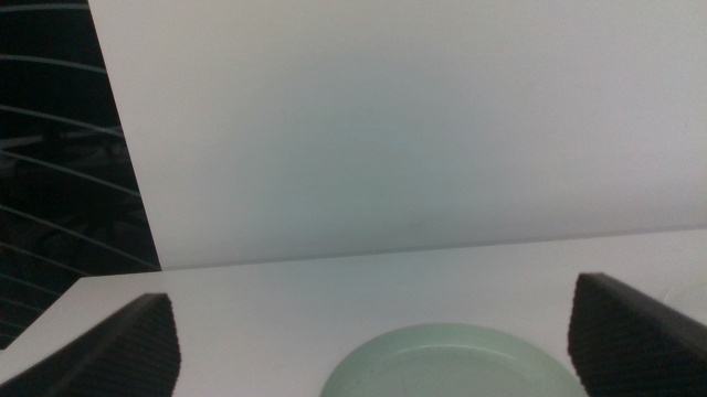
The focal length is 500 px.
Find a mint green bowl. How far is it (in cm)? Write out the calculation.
Position in the image: (445, 360)
Edges: (344, 360), (555, 360)
Apparent size = 555 - 344 = 211 px
Real size ≈ 16.6 cm
Depth = focal length * real size / apparent size = 500 * 16.6 / 211 = 39.3 cm
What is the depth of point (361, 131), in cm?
58.5
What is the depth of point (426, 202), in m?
0.622
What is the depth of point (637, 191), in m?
0.619
